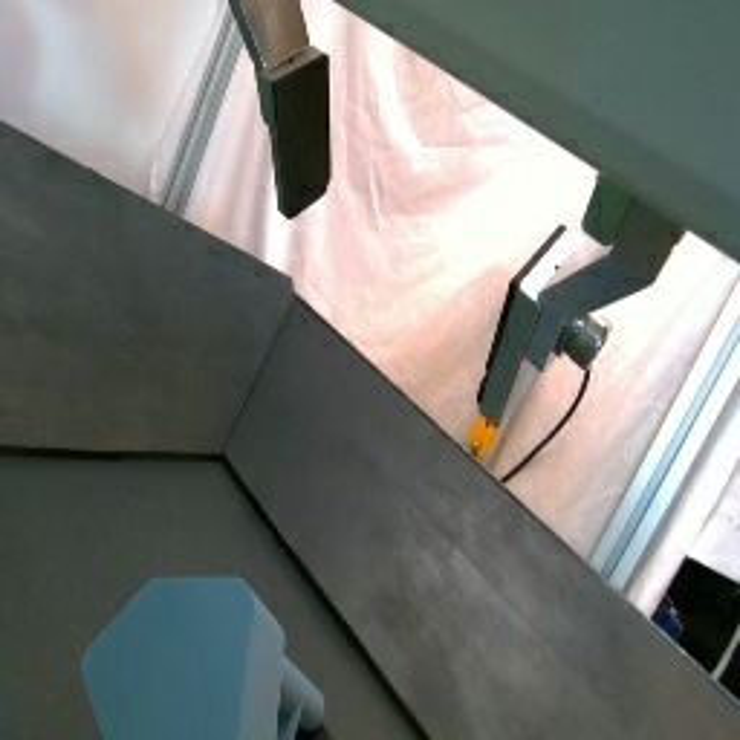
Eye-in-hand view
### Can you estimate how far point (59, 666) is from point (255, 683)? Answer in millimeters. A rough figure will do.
171 mm or so.

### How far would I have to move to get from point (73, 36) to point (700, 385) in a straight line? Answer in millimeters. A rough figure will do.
The distance is about 1054 mm.

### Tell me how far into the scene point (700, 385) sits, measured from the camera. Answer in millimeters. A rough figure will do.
461 mm, roughly.

